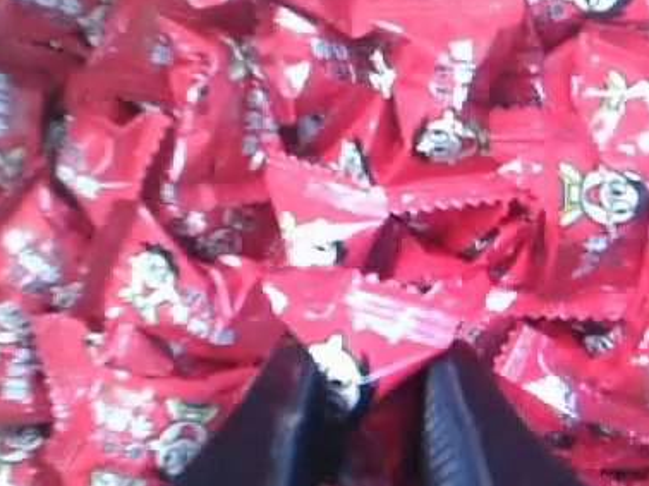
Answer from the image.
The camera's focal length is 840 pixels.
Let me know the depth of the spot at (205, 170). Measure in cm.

16.9 centimetres

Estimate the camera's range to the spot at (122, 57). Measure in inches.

6.9 inches

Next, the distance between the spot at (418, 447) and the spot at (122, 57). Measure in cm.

11.8 centimetres

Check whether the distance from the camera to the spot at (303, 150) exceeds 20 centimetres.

no

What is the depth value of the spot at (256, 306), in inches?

6.6 inches

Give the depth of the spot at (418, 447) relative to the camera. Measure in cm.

8.8 centimetres

